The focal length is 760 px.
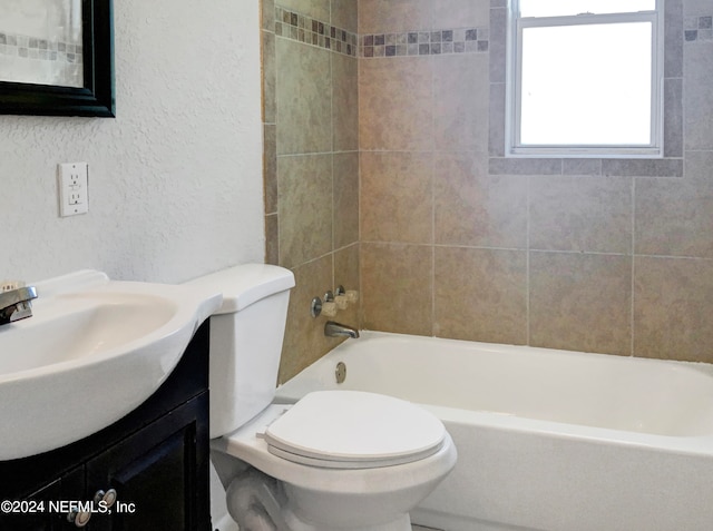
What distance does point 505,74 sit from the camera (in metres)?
3.08

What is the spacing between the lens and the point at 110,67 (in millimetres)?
1745

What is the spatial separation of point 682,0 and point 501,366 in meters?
1.56

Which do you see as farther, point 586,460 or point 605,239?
point 605,239

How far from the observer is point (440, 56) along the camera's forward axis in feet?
10.4

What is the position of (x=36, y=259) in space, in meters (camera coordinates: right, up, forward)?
(-0.67, 0.01, 1.61)

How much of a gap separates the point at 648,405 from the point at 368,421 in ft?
4.65

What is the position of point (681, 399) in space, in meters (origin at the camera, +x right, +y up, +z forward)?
(1.22, -0.50, 2.87)

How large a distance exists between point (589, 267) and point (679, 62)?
83 cm

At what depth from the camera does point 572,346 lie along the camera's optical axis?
10.3ft

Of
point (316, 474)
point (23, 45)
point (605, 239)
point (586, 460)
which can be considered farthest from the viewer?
point (605, 239)

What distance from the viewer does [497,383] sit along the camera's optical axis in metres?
3.17

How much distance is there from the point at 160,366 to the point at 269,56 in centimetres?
152

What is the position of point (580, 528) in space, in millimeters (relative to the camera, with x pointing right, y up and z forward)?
(686, -803, 2336)

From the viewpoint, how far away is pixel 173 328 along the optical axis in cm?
132

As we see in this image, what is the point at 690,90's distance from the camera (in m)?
2.83

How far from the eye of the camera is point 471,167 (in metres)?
3.18

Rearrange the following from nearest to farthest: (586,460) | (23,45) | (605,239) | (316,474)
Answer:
1. (23,45)
2. (316,474)
3. (586,460)
4. (605,239)

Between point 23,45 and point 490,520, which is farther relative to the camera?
point 490,520

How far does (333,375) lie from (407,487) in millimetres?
1156

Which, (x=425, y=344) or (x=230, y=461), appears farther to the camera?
(x=425, y=344)

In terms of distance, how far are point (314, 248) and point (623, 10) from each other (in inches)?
60.5

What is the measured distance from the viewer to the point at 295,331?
282 centimetres
